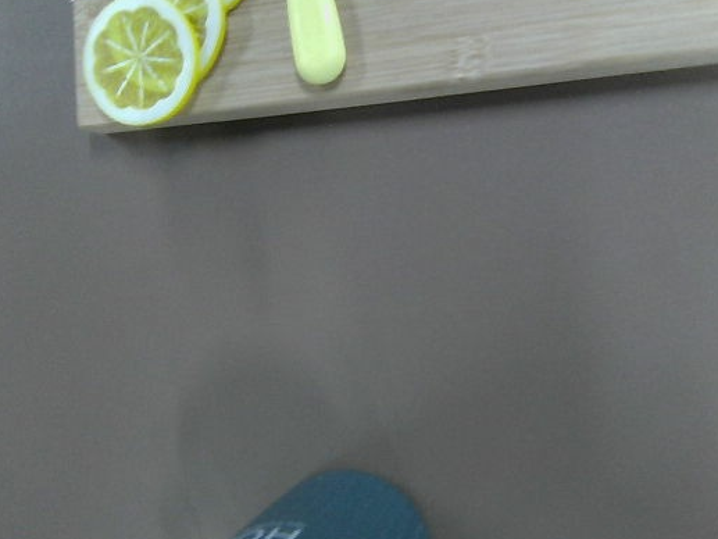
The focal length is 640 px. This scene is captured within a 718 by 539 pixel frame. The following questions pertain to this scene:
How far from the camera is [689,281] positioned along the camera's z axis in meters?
0.249

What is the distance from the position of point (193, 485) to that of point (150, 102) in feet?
0.593

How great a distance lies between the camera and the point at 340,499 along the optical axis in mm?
256

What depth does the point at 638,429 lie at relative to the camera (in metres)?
0.257

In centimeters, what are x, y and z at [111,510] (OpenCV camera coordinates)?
(-12.2, 11.9, 33.0)

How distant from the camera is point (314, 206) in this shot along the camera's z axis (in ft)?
0.964

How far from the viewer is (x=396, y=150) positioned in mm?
282

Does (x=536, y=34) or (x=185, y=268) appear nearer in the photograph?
(x=536, y=34)

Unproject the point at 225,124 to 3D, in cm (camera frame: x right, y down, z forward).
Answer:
(-6.3, -6.9, 30.6)

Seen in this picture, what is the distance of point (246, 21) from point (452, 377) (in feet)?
0.590

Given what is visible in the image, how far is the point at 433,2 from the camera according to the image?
0.258 meters

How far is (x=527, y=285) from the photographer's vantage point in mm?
268

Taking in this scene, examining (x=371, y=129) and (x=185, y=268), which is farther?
(x=185, y=268)

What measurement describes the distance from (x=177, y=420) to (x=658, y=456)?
0.713 ft

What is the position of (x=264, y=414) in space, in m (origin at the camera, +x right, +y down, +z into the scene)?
(-0.044, 0.067, 0.304)

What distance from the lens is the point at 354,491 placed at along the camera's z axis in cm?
26.7

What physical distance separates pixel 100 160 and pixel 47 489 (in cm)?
17.0

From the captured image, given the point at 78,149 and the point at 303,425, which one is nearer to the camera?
the point at 303,425

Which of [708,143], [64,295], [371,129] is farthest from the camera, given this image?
[64,295]

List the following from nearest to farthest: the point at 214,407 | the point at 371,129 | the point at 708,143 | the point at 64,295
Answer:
the point at 708,143, the point at 371,129, the point at 214,407, the point at 64,295

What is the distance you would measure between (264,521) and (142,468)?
112 millimetres

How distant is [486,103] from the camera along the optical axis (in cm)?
27.0

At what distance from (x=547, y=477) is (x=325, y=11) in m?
0.215
